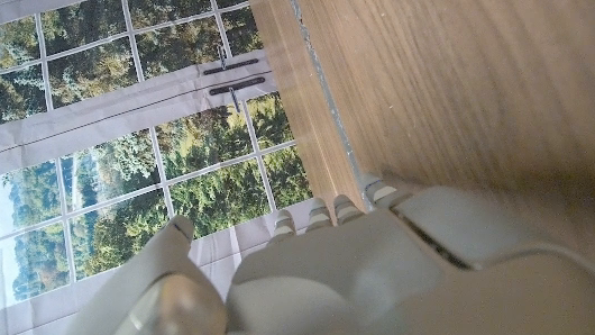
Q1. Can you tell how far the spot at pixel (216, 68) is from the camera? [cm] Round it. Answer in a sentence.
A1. From the lens, the spot at pixel (216, 68) is about 53 cm away.

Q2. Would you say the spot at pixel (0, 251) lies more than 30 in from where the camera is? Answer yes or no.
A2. no

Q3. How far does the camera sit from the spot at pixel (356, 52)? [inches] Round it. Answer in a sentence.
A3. The distance between the lens and the spot at pixel (356, 52) is 8 in.

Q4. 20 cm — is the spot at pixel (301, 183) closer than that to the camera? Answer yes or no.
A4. no

